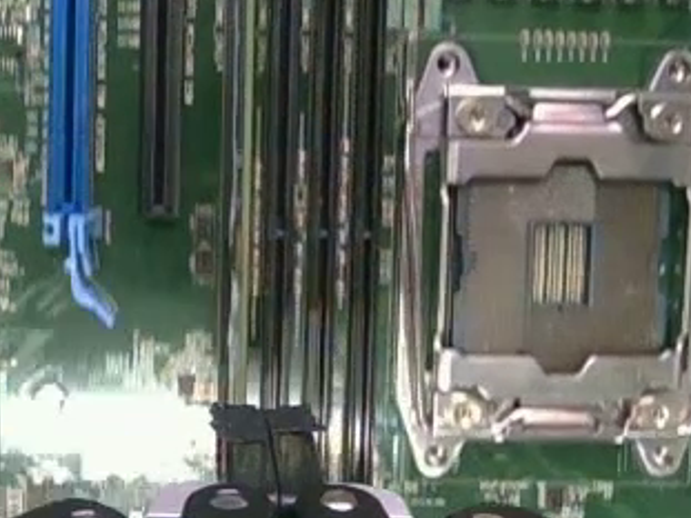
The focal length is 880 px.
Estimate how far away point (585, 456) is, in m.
0.213
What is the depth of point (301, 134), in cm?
20.6
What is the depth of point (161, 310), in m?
0.209
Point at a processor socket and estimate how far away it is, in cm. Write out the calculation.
Position in the image: (574, 283)
Opposite edges: (566, 90), (566, 439)
Size in the image = 439 - 90 = 349 px
True size ≈ 8.3 cm
Distance from the camera = focal length × true size / size in the image = 880 × 8.3 / 349 = 20.9 cm
